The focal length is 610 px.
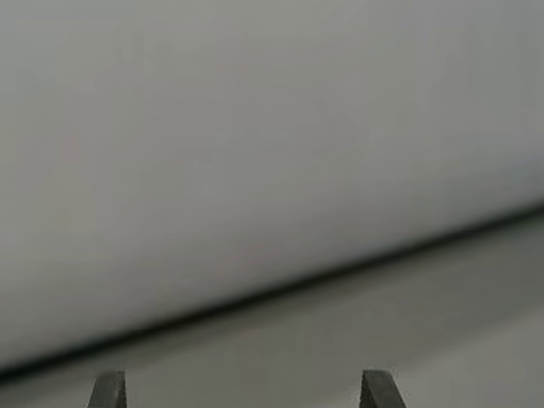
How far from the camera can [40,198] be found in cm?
43.7

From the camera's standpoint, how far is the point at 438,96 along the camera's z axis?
54.7 cm

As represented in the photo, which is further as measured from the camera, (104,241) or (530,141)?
(530,141)

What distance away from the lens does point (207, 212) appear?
481 mm

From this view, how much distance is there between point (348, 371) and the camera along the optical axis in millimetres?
554

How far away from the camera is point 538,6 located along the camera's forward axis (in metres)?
0.569

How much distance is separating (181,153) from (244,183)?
57 mm

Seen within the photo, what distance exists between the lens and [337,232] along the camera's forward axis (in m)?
0.522

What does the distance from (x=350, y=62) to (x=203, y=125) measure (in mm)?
137

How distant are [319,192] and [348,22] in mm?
142

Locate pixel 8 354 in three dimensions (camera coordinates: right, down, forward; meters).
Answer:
(-0.203, 0.117, 0.447)

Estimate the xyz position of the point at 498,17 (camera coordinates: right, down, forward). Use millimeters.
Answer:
(198, -164, 558)

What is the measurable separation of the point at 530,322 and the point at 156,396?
0.371 meters

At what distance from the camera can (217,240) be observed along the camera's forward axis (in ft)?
1.592

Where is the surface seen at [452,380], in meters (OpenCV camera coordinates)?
(0.169, 0.168, 0.593)

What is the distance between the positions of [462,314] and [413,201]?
0.128 metres

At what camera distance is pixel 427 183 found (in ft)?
1.802

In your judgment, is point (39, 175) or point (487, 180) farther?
point (487, 180)

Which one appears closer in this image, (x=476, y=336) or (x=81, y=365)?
(x=81, y=365)

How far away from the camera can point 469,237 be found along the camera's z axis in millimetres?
588

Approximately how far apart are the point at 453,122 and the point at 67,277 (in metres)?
0.355
